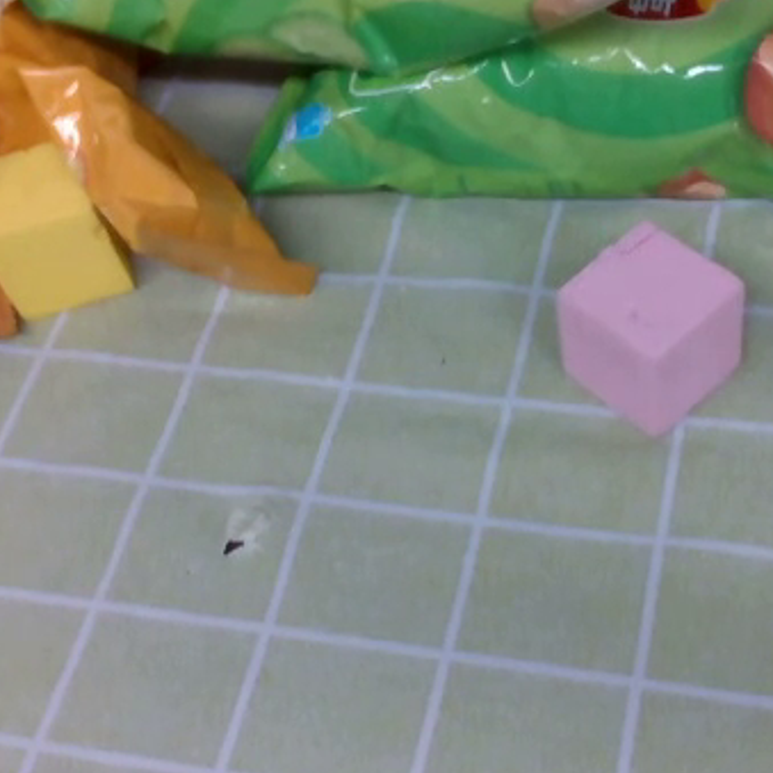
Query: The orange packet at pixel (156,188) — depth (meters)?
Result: 0.372 m.
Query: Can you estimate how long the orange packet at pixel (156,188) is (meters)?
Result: 0.086 m.
